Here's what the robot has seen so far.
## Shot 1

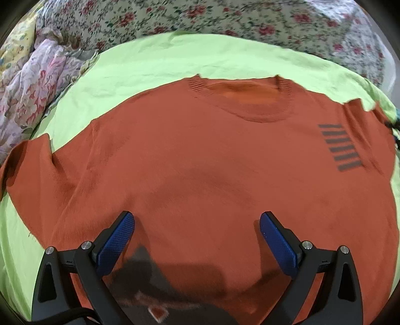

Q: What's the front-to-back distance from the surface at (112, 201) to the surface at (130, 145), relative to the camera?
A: 2.9 cm
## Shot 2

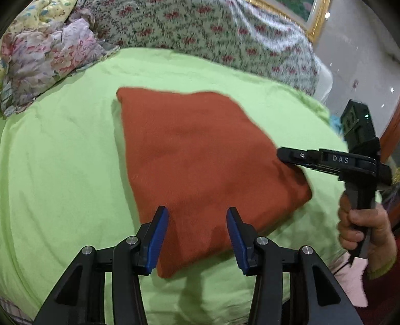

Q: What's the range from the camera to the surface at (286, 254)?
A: 6.4 cm
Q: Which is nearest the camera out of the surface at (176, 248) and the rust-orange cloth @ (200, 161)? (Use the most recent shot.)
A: The surface at (176, 248)
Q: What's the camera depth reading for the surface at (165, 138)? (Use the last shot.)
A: 18.3 cm
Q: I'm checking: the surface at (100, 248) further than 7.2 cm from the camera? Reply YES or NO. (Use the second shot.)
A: YES
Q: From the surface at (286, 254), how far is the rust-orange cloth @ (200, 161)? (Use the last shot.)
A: 13.2 cm
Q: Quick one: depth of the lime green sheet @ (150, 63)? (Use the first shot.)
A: 24.8 cm
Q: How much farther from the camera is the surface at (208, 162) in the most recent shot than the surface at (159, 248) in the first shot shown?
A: 7.0 cm
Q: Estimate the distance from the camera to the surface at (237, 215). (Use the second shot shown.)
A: 10.3 cm
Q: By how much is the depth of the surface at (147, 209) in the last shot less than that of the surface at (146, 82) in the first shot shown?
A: 10.0 cm
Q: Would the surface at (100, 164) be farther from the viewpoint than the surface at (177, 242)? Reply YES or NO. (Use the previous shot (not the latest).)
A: YES
